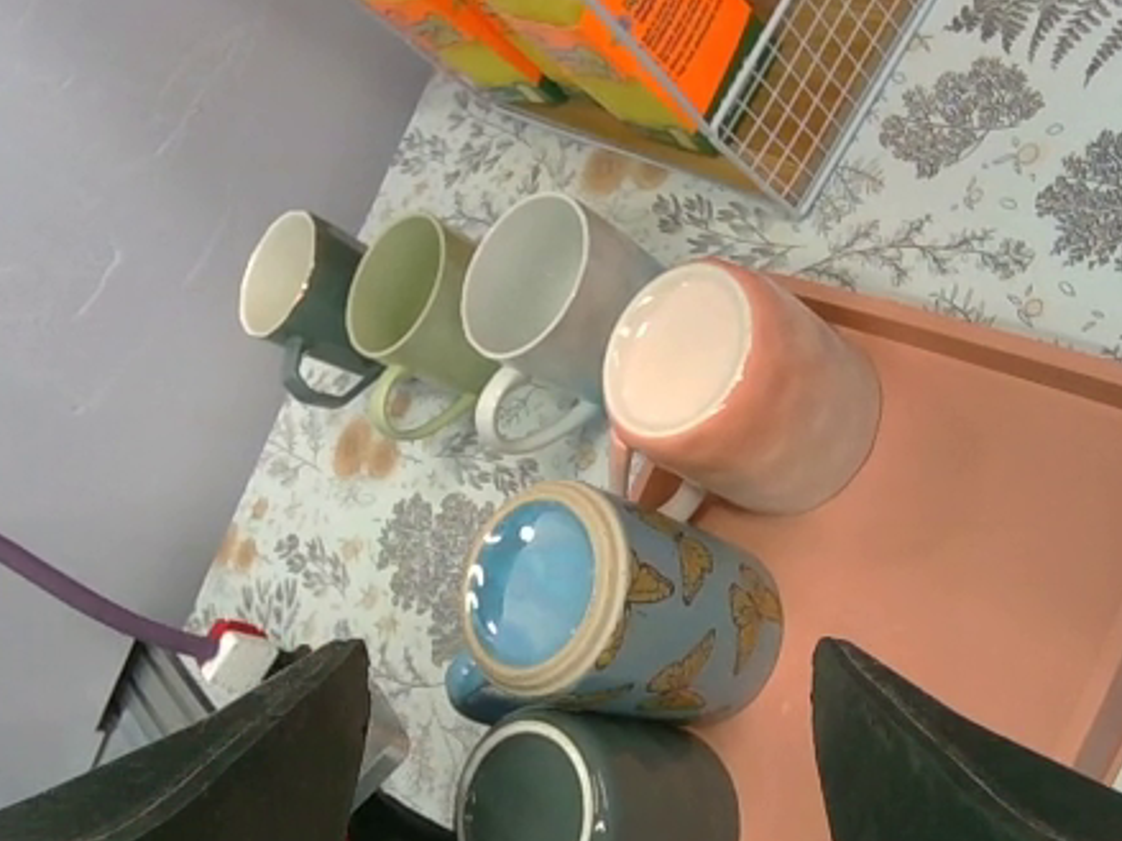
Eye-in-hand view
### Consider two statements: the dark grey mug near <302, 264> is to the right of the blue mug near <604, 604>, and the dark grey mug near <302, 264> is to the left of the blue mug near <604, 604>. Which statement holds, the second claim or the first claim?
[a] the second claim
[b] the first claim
[a] the second claim

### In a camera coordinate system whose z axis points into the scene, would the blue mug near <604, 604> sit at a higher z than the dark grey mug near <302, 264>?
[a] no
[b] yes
[a] no

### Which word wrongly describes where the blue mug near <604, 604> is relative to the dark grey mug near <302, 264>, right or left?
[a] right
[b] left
[b] left

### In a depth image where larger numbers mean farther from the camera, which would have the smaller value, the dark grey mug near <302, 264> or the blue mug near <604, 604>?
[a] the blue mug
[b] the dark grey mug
[a] the blue mug

